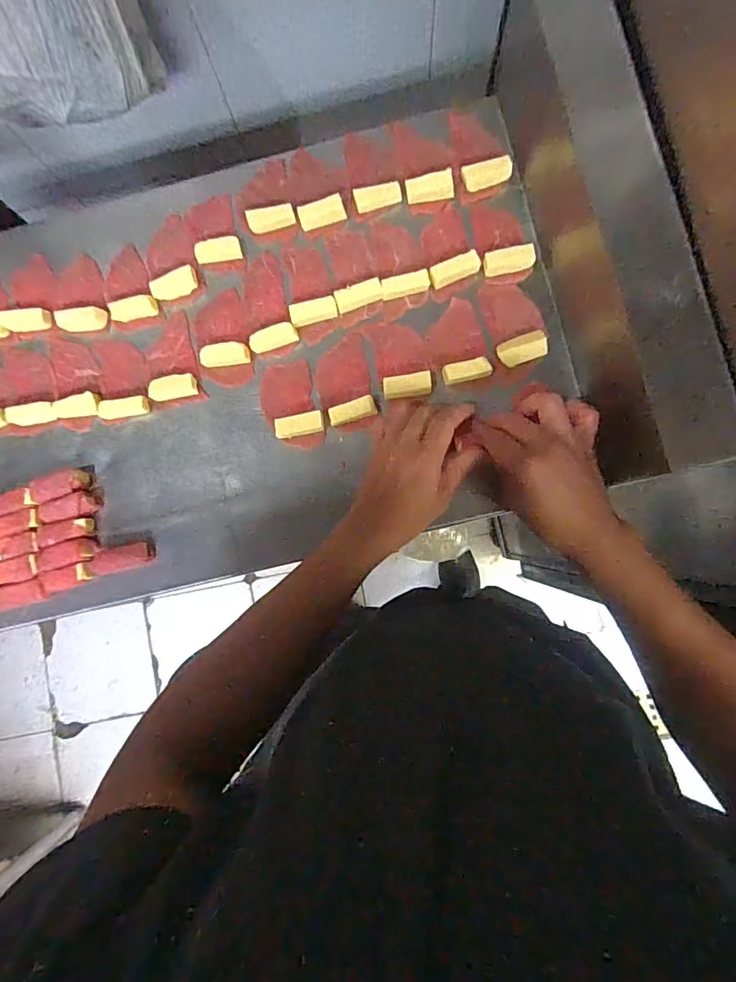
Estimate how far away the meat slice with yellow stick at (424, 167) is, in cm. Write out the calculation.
Edges: (410, 122), (424, 204)
Real size: about 8.6 cm
Size in the image = sqrt((424 - 410)^2 + (204 - 122)^2) = 83 px
Focal length: about 500 px
Depth = focal length * real size / size in the image = 500 * 8.6 / 83 = 51.8 cm
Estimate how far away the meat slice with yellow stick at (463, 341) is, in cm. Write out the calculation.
Edges: (452, 298), (476, 380)
Real size: about 8.5 cm
Size in the image = sqrt((476 - 452)^2 + (380 - 298)^2) = 85 px
Depth = focal length * real size / size in the image = 500 * 8.5 / 85 = 50.0 cm
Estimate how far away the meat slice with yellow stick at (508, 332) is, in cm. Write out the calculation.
Edges: (503, 284), (525, 366)
Real size: about 8.4 cm
Size in the image = sqrt((525 - 503)^2 + (366 - 284)^2) = 85 px
Depth = focal length * real size / size in the image = 500 * 8.4 / 85 = 49.4 cm
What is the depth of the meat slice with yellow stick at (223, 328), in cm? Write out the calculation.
Edges: (223, 291), (230, 385)
Real size: about 9.7 cm
Size in the image = sqrt((230 - 223)^2 + (385 - 291)^2) = 94 px
Depth = focal length * real size / size in the image = 500 * 9.7 / 94 = 51.6 cm
